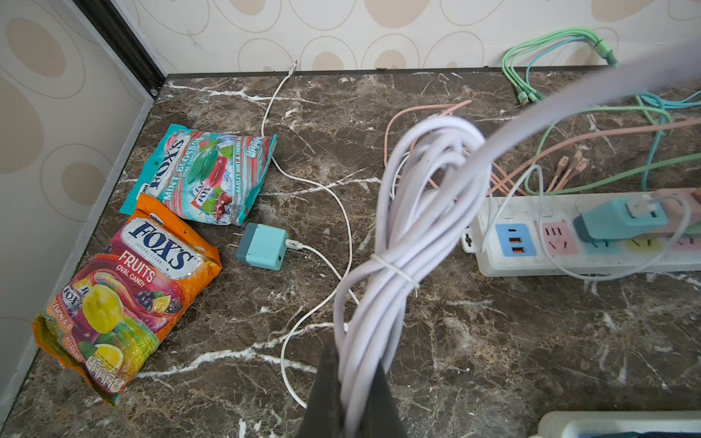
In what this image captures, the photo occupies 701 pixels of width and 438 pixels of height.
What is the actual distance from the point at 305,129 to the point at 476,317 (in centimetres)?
31.5

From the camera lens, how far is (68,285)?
0.806 feet

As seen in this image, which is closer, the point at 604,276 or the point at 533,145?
the point at 604,276

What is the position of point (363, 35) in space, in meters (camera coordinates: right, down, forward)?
(0.027, -0.283, 0.404)

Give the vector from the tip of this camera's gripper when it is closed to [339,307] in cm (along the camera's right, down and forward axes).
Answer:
(-0.2, -1.7, 0.5)

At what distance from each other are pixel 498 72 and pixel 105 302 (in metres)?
0.60

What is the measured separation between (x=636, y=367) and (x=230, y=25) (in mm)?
643

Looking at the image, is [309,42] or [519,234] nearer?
[519,234]

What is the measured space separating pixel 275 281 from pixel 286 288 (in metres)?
0.01

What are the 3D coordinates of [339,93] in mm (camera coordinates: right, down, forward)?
(-13, -189, 394)

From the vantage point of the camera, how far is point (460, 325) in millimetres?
249

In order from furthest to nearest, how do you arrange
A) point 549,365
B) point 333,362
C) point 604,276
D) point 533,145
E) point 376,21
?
point 376,21 > point 533,145 > point 604,276 > point 549,365 > point 333,362

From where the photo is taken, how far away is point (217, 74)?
43.1cm

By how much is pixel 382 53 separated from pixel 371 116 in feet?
0.45

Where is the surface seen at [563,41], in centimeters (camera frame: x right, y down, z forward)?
(35.5, -27.3, 40.3)

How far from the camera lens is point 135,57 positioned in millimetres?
406

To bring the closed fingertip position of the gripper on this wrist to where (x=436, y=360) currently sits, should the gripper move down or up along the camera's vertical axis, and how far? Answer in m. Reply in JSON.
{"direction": "down", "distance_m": 0.077}

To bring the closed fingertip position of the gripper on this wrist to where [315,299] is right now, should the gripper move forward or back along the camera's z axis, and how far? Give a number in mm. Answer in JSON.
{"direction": "forward", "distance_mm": 169}

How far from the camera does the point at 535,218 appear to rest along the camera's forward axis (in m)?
0.26

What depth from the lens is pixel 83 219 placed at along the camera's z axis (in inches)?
13.98

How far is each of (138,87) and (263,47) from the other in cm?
24.1

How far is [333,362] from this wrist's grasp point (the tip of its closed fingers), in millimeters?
15

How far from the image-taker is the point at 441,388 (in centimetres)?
22.7

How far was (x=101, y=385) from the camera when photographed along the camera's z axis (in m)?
0.22

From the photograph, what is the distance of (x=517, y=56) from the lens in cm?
41.6

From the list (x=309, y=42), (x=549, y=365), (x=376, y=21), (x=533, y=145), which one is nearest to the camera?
(x=549, y=365)
